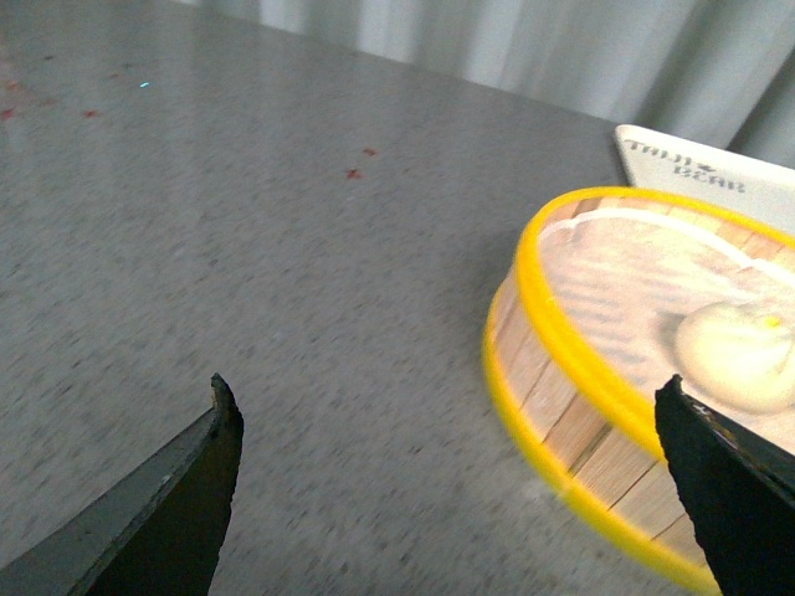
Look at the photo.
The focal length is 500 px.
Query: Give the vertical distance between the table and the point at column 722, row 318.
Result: 5.5 cm
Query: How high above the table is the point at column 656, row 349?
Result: 2.8 cm
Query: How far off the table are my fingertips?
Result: 10.1 cm
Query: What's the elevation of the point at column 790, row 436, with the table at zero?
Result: 2.9 cm
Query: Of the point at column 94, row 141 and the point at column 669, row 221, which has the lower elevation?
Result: the point at column 94, row 141
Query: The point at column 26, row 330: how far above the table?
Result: 0.0 cm
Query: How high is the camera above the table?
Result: 18.0 cm
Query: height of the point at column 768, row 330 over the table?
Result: 6.3 cm
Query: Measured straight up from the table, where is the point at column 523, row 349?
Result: 3.9 cm
